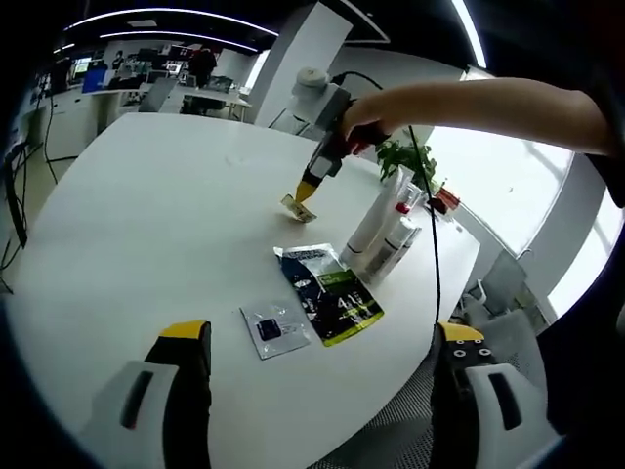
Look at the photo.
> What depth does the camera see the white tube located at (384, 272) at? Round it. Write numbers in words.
Thirty-four centimetres
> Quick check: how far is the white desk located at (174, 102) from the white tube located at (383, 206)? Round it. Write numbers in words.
Two hundred thirty-one centimetres
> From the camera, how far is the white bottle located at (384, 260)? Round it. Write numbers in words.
Thirty-one centimetres
